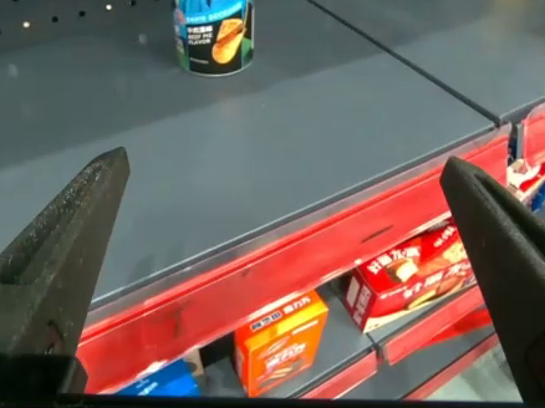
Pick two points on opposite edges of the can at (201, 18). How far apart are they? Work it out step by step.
Real size: about 6.2 cm
Edge pixels: (174, 18), (253, 18)
Size in the image = 253 - 174 = 79 px
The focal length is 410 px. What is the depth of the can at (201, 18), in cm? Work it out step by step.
Distance = focal length * real size / size in the image = 410 * 6.2 / 79 = 32.2 cm
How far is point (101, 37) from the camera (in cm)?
38.5
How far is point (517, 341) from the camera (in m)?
0.089
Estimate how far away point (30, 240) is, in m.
0.087
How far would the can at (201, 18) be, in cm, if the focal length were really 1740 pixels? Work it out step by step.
Distance = focal length * real size / size in the image = 1740 * 6.2 / 79 = 136.6 cm
